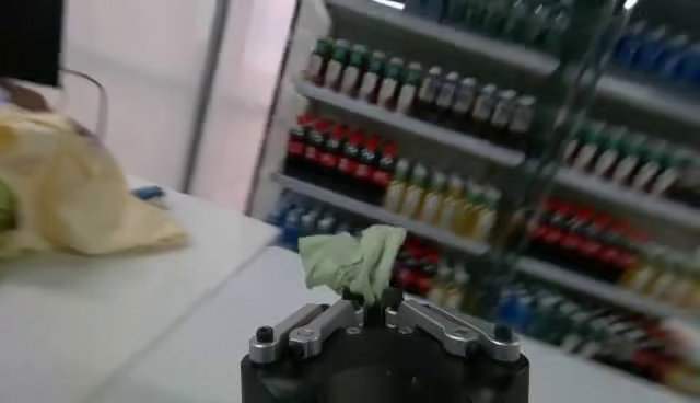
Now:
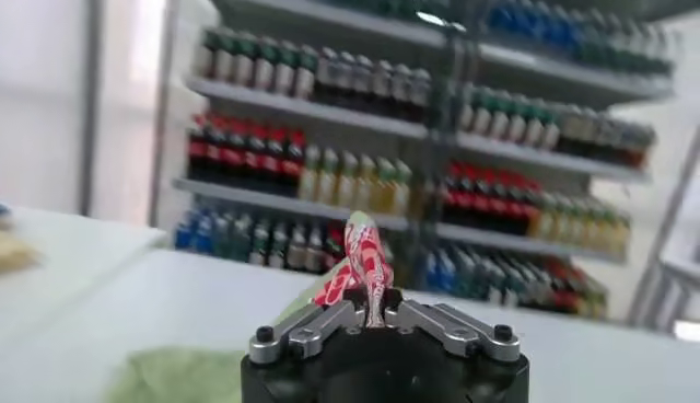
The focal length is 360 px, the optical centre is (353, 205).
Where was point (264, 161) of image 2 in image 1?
[355, 167]
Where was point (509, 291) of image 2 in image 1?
[589, 342]
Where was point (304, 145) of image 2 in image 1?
[395, 157]
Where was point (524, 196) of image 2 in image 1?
[620, 242]
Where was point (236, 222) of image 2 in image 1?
[320, 221]
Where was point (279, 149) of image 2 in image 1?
[370, 158]
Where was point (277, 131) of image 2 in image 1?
[371, 141]
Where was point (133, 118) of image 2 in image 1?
[241, 113]
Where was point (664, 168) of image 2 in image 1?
out of view
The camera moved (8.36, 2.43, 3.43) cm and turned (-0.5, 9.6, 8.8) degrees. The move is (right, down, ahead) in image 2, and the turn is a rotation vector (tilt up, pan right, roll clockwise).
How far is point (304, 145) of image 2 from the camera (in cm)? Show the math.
Same point in image 1: (395, 157)
Lens distortion: small
Corrected for the turn = (395, 157) rotated by (0.5, -9.6, -8.8) degrees = (327, 153)
Disparity in x = 327 - 304 = 23 px
Pixels from centre = 327 - 353 = -26 px
Depth = (focal length × move right - pixels from centre × move ahead) / disparity = (360 × 8.36 - (-26) × 3.43) / 23 = (3009.6 - (-89.18)) / 23 = 3098.78 / 23 = 134.7 cm
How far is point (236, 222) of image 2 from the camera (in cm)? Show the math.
Same point in image 1: (320, 221)
Lens distortion: small
Corrected for the turn = (320, 221) rotated by (0.5, -9.6, -8.8) degrees = (261, 228)
Disparity in x = 261 - 236 = 25 px
Pixels from centre = 261 - 353 = -92 px
Depth = (focal length × move right - pixels from centre × move ahead) / disparity = (360 × 8.36 - (-92) × 3.43) / 25 = (3009.6 - (-315.56)) / 25 = 3325.16 / 25 = 133.0 cm
